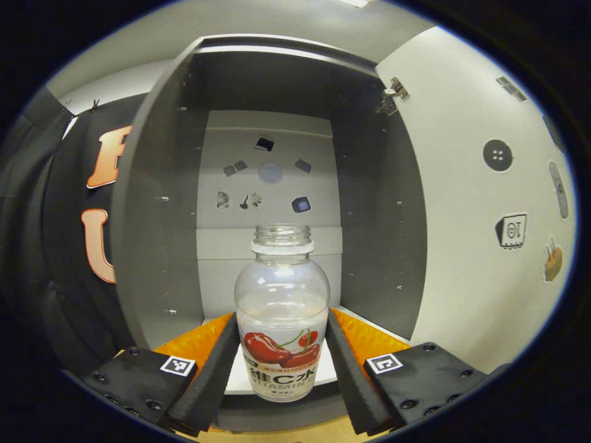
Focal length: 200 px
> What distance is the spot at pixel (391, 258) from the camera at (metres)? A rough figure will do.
~0.32 metres
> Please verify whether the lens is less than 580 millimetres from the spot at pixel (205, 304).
yes
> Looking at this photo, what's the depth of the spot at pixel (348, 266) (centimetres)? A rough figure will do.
~45 centimetres
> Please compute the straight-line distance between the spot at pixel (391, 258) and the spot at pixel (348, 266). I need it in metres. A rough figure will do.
~0.15 metres
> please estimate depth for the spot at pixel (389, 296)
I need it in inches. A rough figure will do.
~12 inches
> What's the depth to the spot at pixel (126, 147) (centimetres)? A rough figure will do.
~12 centimetres
